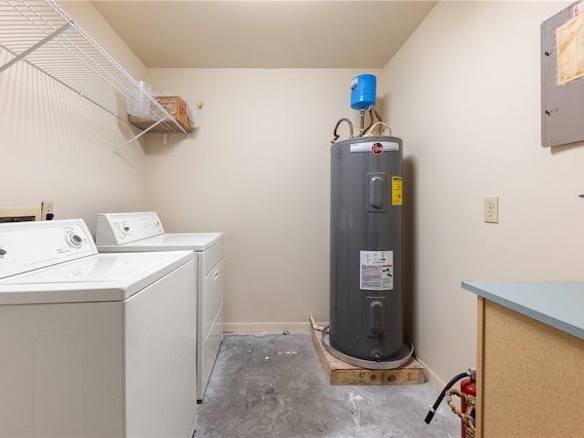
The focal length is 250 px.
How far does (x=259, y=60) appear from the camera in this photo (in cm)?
212

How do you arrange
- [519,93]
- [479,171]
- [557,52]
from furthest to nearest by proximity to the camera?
[479,171] > [519,93] > [557,52]

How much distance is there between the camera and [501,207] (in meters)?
1.16

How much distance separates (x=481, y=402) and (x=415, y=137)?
1.58 meters

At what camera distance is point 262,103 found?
7.38 feet

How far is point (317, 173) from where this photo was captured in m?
2.28

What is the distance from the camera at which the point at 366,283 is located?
163 centimetres

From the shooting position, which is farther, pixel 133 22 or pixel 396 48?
pixel 396 48

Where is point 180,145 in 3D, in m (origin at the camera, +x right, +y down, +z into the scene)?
(-0.99, -0.65, 2.24)

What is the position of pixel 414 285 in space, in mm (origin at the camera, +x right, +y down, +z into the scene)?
(883, 476, 1827)

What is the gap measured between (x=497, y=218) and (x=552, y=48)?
663 millimetres

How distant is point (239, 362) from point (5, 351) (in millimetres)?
1431

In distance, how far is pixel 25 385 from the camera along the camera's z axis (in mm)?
602

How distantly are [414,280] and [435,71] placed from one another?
1.38 m

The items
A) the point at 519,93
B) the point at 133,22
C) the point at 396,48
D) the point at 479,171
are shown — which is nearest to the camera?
the point at 519,93

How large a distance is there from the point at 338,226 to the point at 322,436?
1147 millimetres

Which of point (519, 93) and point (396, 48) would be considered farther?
point (396, 48)

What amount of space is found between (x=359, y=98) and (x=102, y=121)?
178 centimetres

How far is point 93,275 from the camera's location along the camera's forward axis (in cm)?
76

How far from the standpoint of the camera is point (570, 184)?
2.96 ft

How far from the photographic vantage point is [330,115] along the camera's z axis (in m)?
2.27

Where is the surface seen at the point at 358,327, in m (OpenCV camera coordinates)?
(0.43, 0.70, 1.64)
